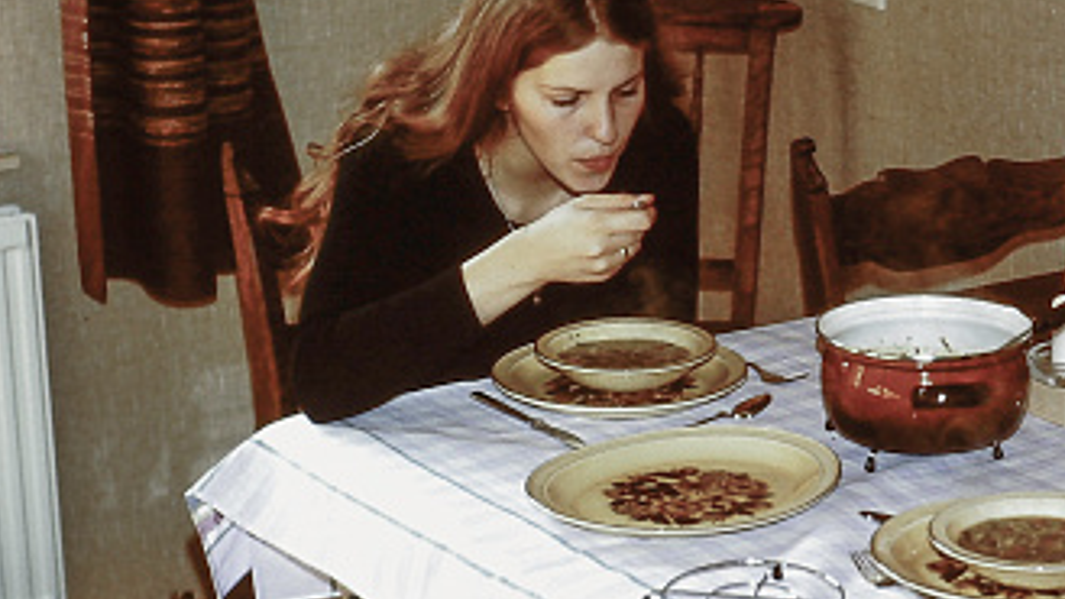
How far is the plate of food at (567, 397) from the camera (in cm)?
196.8
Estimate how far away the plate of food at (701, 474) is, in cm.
173.3
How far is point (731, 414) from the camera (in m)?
1.91
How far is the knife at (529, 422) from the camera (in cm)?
190.4
